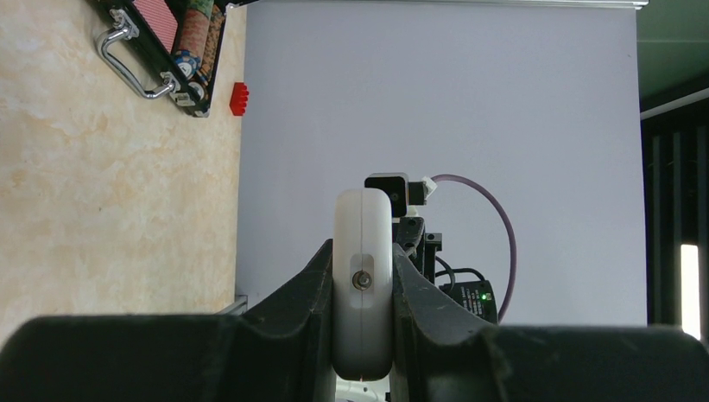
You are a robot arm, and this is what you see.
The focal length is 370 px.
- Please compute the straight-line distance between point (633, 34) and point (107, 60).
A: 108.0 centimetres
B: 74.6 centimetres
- A
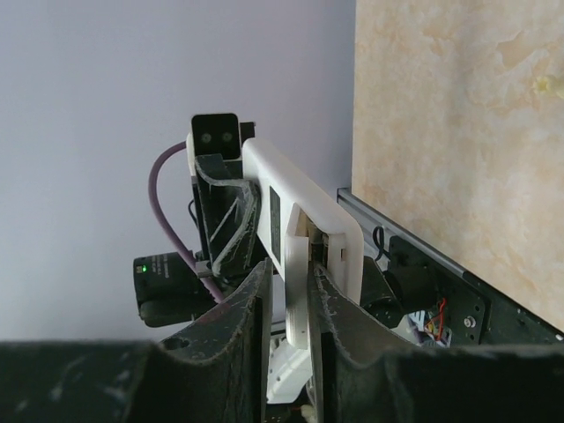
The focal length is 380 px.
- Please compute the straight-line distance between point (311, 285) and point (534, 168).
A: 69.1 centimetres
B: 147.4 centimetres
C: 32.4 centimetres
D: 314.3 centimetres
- C
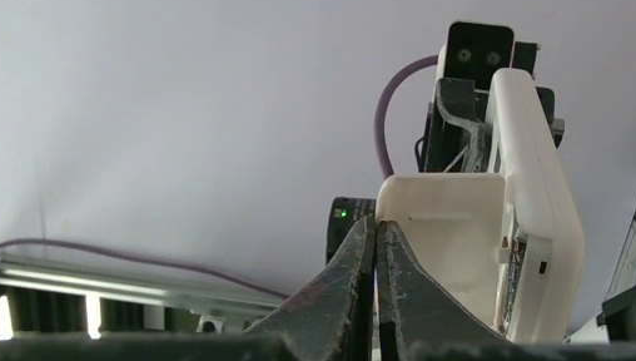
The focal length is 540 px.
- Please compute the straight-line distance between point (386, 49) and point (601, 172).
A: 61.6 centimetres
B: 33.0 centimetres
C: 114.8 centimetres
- B
